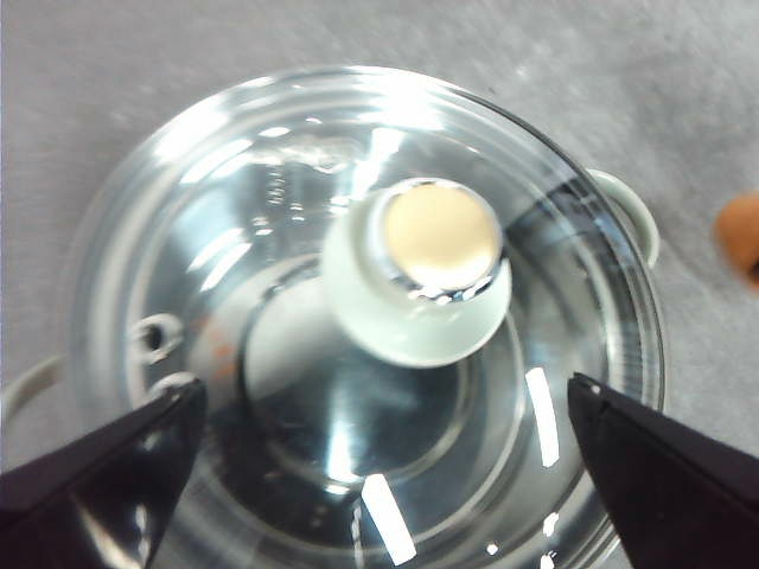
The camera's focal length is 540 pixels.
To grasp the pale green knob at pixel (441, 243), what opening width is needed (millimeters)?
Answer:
60 mm
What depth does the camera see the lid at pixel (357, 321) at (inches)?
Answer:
7.1 in
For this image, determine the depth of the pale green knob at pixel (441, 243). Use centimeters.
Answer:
17.1 cm
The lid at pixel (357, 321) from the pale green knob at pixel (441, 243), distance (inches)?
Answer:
1.5 in
